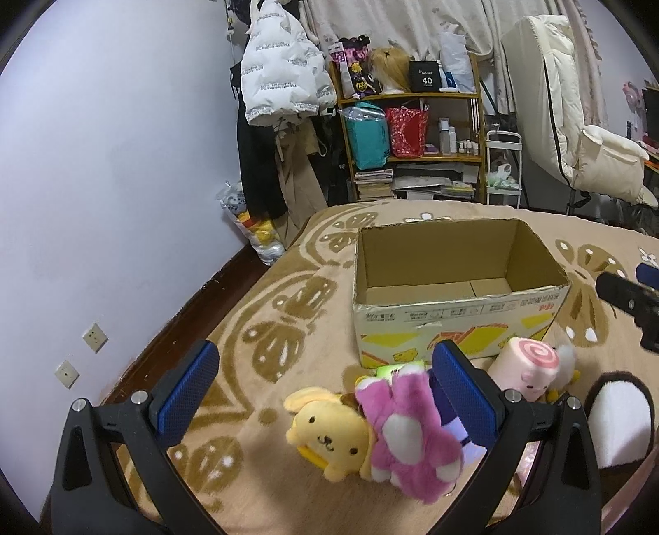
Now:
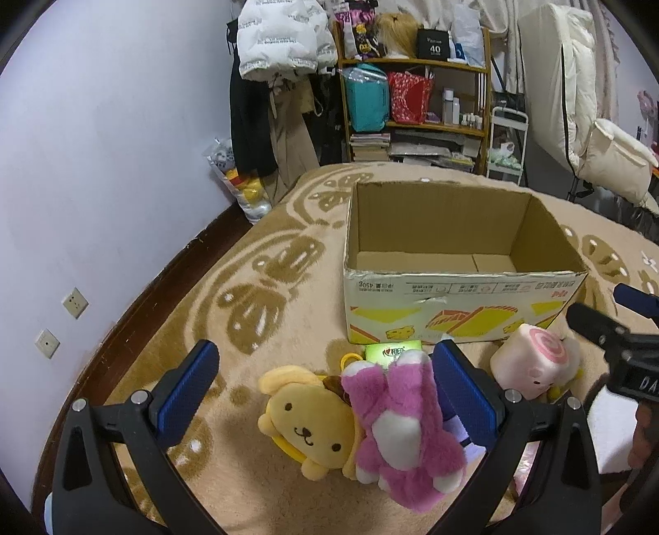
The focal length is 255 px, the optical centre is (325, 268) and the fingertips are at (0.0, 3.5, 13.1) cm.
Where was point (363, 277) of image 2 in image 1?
[369, 310]
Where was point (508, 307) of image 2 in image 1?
[498, 324]
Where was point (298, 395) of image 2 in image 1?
[320, 410]
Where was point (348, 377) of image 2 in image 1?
[360, 390]
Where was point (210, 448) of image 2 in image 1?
[241, 462]
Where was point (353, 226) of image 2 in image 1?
[360, 267]
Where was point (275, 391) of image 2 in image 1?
[299, 409]
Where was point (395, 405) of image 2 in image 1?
[399, 409]
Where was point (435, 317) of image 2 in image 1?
[434, 339]
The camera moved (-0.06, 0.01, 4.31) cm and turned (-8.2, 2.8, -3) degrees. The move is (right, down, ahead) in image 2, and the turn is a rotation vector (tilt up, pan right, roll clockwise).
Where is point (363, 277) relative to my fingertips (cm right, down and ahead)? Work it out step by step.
Match in image 1: (369, 310)
Lens distortion: small
With the camera's turn undone = (369, 310) rotated by (8.2, -2.8, 3) degrees = (354, 275)
Disparity in x = 354 - 363 = -9 px, too small to triangulate
Depth: about 17.7 cm
Right of the camera = (x - centre x) * depth / focal length = (363 - 325) * 17.7 / 255 = 2.6 cm
Down from the camera = (y - centre y) * depth / focal length = (277 - 268) * 17.7 / 255 = 0.6 cm
Offset = (right, down, depth) - fingertips = (2.6, 0.6, 17.7) - (0.0, 3.5, 13.1) = (2.6, -2.9, 4.6) cm
Would the fingertips close on that exact spot? no
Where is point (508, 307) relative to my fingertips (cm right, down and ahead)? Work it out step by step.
Match in image 1: (498, 324)
Lens distortion: too large to triangulate
Depth: about 18.4 cm
Right of the camera: about 16.4 cm
Down from the camera: about 3.5 cm
Offset = (right, down, depth) - fingertips = (16.4, 3.5, 18.4) - (0.0, 3.5, 13.1) = (16.4, 0.0, 5.3) cm
Would the fingertips close on that exact spot? no
